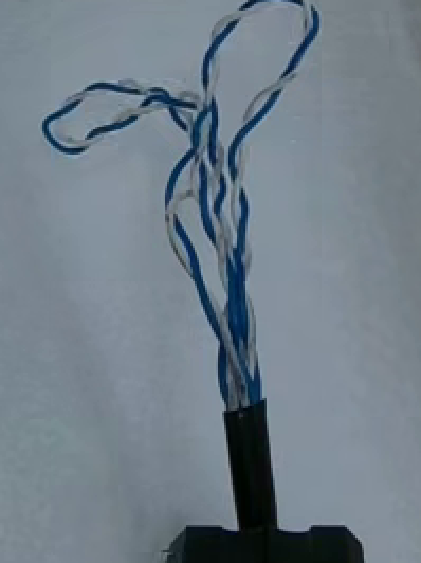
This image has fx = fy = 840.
<question>Estimate, in the real 3D scene, the distance from the point at column 328, row 316 to the point at column 417, row 555.</question>
<answer>60 millimeters</answer>
<question>Depth estimate for the point at column 417, row 555, please.</question>
<answer>193 millimeters</answer>
<question>Could you work out the distance between the point at column 193, row 284 and the point at column 132, row 134?</question>
<answer>32 millimeters</answer>
